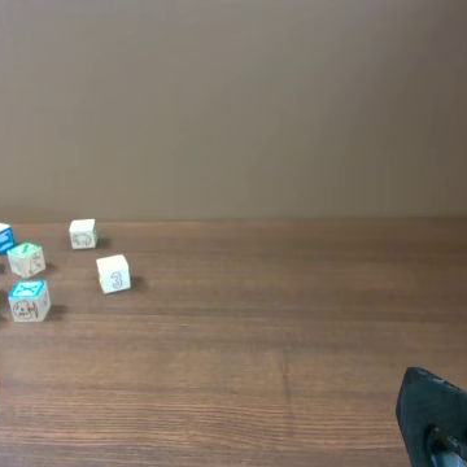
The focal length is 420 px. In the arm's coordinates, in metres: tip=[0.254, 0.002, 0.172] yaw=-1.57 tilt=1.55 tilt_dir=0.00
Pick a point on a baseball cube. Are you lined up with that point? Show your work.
Baseball cube: at (27, 296)
Where the gripper would land if it went straight down: below the picture
Error right in the picture ≈ -0.170 m
Error up in the picture ≈ 0.270 m
Picture right, in the arm's axes = (cos(yaw), sin(yaw)) = (cos(-1.57), sin(-1.57)) = (0.001, -1.000)
Picture up, in the arm's axes = (-sin(yaw), cos(yaw)) = (1.000, 0.001)
Move = error right × picture right + error up × picture up = -0.170 × (0.001, -1.000) + 0.270 × (1.000, 0.001) = (0.270, 0.170) m
New position = tip + move = (0.254, 0.002) + (0.270, 0.170) = (0.524, 0.172) m
Length of the move = √(0.270² + 0.170²) = 0.319 m
Lined up (within 0.02 m)? 0.319 ≥ 0.02, so no
